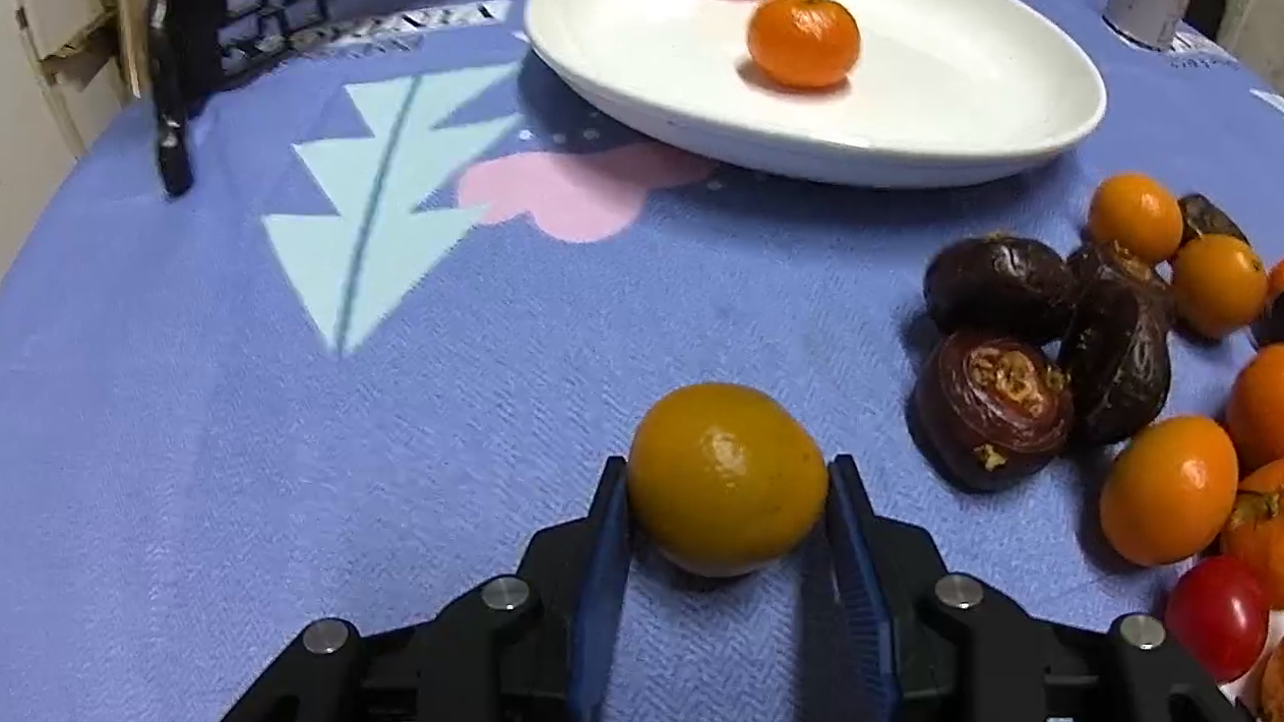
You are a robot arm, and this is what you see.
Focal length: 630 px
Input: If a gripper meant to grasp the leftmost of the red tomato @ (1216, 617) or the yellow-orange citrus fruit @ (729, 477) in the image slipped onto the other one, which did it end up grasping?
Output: the red tomato
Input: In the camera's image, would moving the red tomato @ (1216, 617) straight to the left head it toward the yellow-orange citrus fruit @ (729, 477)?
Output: yes
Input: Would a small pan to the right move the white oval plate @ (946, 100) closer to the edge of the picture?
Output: no
